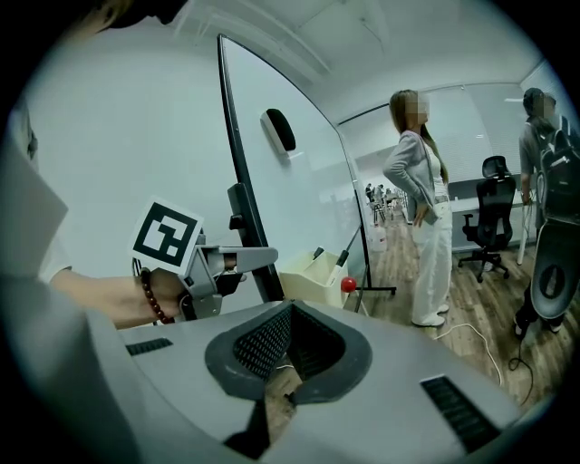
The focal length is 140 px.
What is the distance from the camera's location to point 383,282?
1.483 m

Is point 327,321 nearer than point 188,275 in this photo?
Yes

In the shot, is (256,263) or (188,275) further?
(256,263)

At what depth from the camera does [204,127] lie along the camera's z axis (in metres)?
0.688

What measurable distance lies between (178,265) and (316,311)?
0.123 m

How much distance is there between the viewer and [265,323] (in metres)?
0.075

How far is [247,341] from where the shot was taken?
6.1 centimetres

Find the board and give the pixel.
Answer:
(290,181)

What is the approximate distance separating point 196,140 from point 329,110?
2350 mm

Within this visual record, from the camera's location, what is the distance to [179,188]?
1.974ft

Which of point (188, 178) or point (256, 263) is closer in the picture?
point (256, 263)

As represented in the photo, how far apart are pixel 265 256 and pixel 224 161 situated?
2.869 feet

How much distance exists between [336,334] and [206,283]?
126mm

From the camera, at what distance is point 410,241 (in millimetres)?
2164

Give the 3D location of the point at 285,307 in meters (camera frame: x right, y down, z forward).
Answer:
(-0.004, 0.057, 0.094)

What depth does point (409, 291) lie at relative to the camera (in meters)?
1.156

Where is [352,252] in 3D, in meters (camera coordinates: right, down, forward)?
(0.838, 0.294, 1.747)

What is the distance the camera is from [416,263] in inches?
60.39
